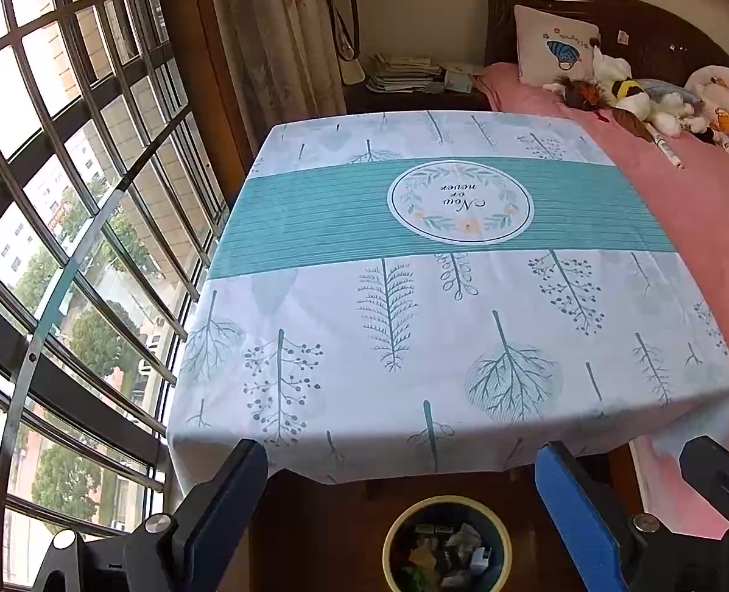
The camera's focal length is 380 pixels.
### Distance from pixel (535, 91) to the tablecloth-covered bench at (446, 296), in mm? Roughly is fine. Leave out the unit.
1161

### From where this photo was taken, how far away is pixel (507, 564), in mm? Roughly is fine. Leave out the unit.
510

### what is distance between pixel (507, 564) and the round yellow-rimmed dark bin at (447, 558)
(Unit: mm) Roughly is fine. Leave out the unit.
163

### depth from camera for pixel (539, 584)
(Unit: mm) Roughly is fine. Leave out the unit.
629

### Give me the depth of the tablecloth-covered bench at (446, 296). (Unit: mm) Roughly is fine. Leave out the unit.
392

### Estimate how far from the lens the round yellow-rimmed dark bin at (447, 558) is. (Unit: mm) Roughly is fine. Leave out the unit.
631

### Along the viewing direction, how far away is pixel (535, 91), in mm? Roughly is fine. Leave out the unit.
1108

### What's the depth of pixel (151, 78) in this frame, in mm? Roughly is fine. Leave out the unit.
645

